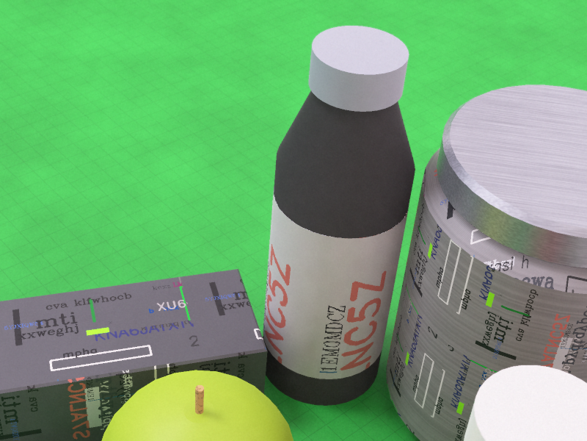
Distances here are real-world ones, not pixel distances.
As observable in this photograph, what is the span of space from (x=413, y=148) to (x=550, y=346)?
0.223m

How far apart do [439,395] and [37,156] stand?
245 millimetres

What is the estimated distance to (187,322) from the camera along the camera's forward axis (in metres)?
0.353

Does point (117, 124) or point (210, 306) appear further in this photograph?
point (117, 124)

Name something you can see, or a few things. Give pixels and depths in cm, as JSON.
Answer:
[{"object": "bottle", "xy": [338, 219], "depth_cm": 31.5}]

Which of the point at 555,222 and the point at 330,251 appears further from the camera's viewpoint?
the point at 330,251

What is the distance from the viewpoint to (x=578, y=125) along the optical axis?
0.321 meters

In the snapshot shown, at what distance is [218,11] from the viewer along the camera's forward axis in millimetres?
611

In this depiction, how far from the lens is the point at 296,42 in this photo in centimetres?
58.7

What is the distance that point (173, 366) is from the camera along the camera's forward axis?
0.337 m

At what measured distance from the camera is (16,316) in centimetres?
34.9

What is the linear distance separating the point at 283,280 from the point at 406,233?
12.7cm

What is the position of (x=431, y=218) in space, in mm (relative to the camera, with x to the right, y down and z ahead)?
(44, -1, 312)

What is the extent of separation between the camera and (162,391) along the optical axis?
0.300 metres

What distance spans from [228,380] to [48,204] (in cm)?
18.2

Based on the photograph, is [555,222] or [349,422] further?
[349,422]

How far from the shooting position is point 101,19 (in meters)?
0.592

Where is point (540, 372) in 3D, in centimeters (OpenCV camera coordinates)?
(5.3, 3.3, 21.1)
